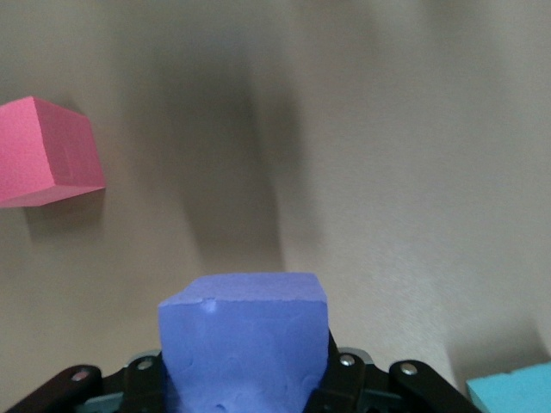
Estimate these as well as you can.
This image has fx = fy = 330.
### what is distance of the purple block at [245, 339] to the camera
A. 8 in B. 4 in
B

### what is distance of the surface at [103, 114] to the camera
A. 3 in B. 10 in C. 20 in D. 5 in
B

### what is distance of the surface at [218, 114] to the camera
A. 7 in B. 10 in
B

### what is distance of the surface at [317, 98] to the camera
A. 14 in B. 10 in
B

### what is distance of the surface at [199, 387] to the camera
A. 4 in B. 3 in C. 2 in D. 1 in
A

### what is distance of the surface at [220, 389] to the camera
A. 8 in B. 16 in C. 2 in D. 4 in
D

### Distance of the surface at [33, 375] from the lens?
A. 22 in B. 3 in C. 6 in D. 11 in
D

